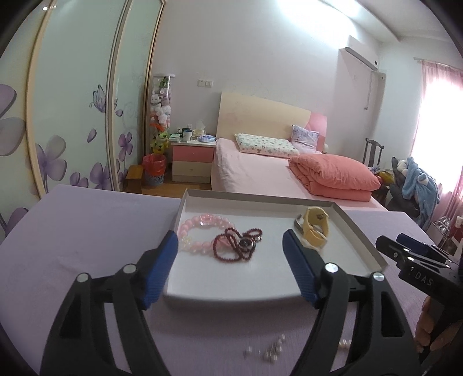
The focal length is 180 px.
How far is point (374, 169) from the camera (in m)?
1.882
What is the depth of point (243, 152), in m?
1.724
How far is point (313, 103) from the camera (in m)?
2.029
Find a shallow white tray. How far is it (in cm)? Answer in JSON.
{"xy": [196, 277], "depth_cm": 19.5}
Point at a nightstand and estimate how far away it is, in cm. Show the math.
Location: (192, 157)
Opposite edges: (191, 182), (193, 140)
Span in the image = sqrt((193 - 191)**2 + (182 - 140)**2) = 42 px
True span ~ 46.3 cm
Distance from the camera = focal length * true span / span in the image = 180 * 46.3 / 42 = 198.4 cm
